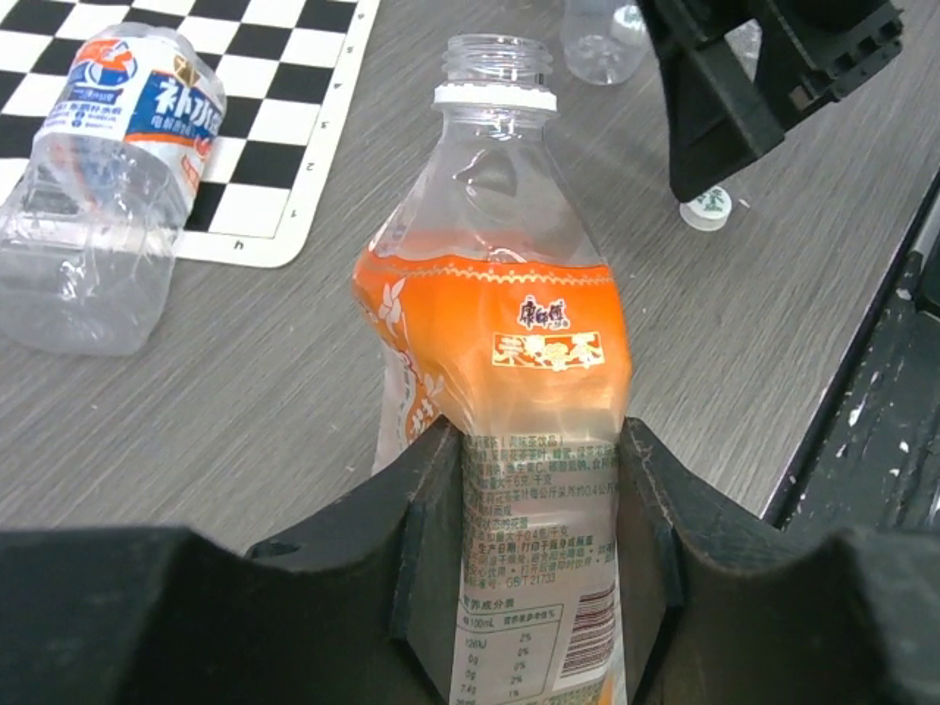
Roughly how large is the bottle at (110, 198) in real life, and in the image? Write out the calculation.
Real size ≈ 17.7 cm
Opposite edges: (37, 347), (188, 43)
Size in the image = sqrt((188 - 37)^2 + (347 - 43)^2) = 339 px
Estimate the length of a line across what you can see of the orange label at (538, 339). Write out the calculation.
Real size ≈ 5.1 cm
Opposite edges: (389, 346), (625, 336)
Size in the image = sqrt((625 - 389)^2 + (346 - 336)^2) = 236 px
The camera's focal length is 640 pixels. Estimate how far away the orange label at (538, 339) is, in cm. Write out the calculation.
Depth = focal length * real size / size in the image = 640 * 5.1 / 236 = 13.8 cm
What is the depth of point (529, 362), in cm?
12.6
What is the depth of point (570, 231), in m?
0.14
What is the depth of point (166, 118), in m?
0.32
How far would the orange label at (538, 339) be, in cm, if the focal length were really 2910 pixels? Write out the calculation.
Depth = focal length * real size / size in the image = 2910 * 5.1 / 236 = 62.9 cm
